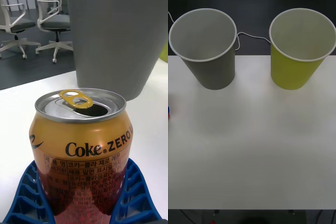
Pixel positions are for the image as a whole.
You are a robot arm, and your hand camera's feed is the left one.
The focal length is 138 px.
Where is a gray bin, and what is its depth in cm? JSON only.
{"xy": [119, 42], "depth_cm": 19.4}
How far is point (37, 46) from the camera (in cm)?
249.9
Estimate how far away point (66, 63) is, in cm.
204.0
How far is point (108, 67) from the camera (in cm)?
22.7
